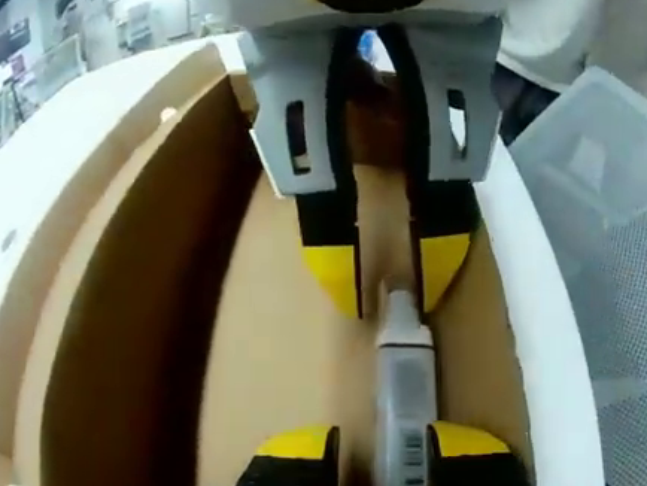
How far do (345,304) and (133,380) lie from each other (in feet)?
0.355

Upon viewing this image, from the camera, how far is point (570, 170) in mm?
237

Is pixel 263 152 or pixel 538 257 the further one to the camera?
pixel 538 257

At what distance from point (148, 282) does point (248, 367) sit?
0.070 metres

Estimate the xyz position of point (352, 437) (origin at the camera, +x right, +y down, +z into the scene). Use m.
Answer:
(0.011, 0.094, 0.132)

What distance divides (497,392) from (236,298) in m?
0.151

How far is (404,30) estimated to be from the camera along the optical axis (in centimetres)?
8.1

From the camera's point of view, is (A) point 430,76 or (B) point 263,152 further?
(B) point 263,152

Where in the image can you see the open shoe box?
[105, 304]

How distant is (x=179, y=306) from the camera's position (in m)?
0.168

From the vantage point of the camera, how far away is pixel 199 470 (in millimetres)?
121

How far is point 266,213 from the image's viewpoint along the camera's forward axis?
0.230m

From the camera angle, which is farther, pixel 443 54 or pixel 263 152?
pixel 263 152

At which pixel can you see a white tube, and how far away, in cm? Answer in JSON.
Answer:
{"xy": [401, 407], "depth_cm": 11.3}

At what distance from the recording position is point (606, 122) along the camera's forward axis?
7.79 inches

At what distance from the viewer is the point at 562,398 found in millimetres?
135

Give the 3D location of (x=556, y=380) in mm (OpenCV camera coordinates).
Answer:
(145, 85, 143)

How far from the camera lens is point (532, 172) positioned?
280 mm

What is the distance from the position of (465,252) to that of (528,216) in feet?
0.578
